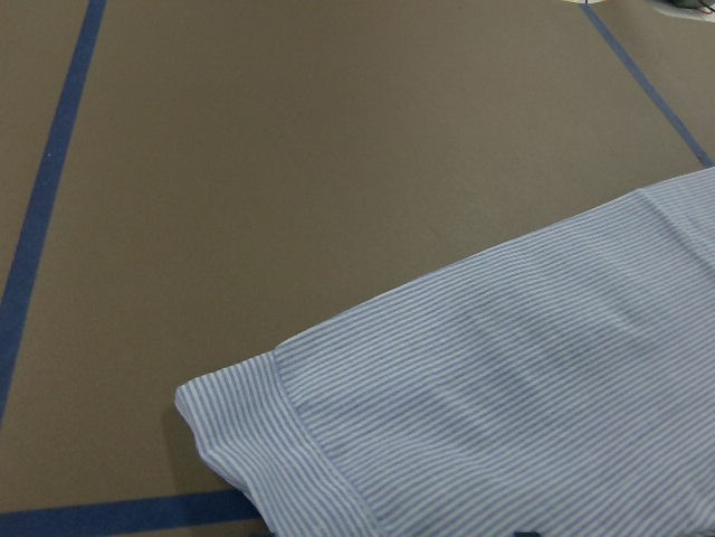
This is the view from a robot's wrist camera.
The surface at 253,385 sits 8 inches from the camera.
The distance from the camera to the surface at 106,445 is 7 inches.
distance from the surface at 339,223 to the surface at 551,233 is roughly 5 inches
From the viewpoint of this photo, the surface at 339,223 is 10 inches away.
